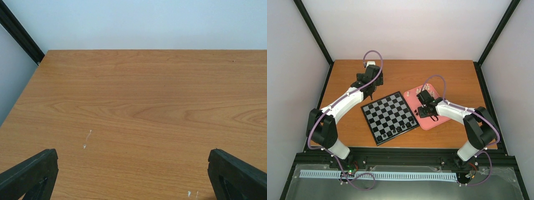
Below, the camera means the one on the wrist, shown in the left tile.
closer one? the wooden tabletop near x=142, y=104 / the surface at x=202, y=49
The wooden tabletop near x=142, y=104.
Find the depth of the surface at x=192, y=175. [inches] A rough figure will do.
11 in.
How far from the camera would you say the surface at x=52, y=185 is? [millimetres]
89 mm.
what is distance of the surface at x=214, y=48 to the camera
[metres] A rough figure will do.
0.42 m.
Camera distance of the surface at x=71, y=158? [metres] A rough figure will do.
0.31 m.
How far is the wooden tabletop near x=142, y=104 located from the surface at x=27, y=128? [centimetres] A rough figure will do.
26 cm.
